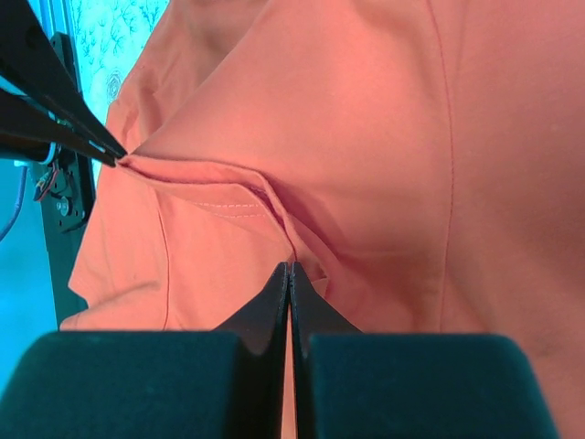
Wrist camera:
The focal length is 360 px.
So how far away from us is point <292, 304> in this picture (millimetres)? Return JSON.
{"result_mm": 100}

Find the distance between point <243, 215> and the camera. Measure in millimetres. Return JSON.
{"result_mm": 191}

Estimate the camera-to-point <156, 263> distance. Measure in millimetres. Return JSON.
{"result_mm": 275}

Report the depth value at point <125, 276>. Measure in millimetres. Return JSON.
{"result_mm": 302}

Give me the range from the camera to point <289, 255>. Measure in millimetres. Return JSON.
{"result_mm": 187}

